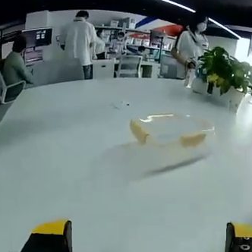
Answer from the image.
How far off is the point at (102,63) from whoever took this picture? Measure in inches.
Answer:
About 124.8 inches.
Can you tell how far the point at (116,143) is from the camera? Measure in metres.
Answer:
The depth is 0.382 metres.
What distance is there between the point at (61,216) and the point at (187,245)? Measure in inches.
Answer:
My estimate is 7.4 inches.
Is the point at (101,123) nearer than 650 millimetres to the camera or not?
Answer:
yes
